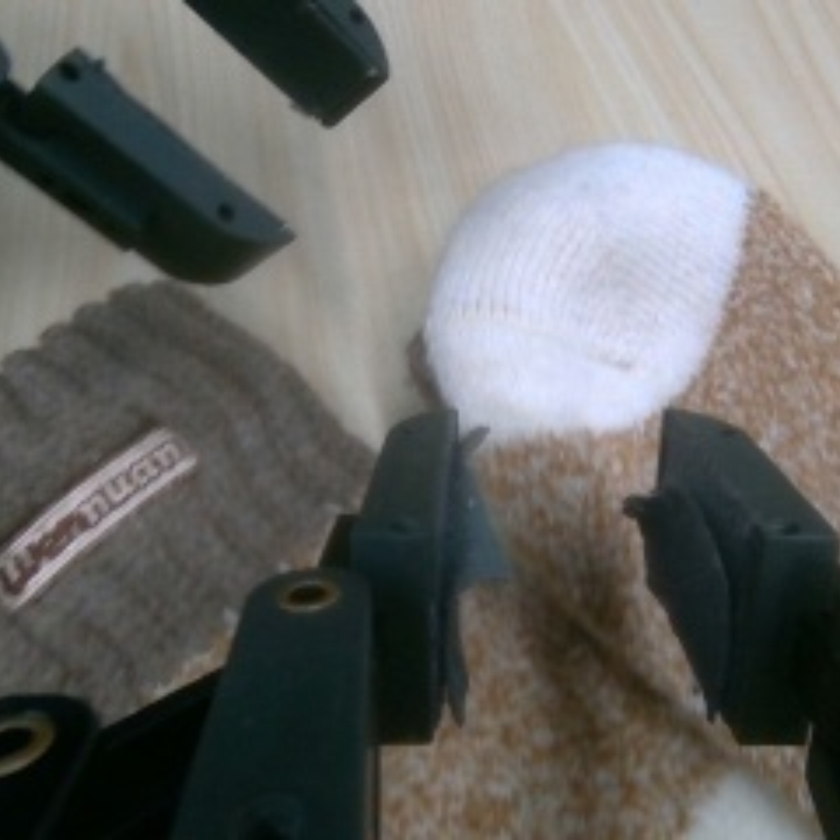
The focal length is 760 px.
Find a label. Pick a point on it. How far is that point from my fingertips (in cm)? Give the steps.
Where the fingertips would meet: pixel (548, 464), depth ≈ 11.2 cm
Label: pixel (78, 509), depth ≈ 13.9 cm
Ahead = object depth − fingertip depth = 13.9 − 11.2 = 2.7 cm
Right of the fingertips ≈ -8.4 cm
Down from the fingertips ≈ 1.0 cm
Straight-line distance = √(ahead² + right² + down²) = √(2.7² + (-8.4)² + 1.0²) = 8.9 cm
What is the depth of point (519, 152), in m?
0.195
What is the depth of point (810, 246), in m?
0.170
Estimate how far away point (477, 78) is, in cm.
20.5
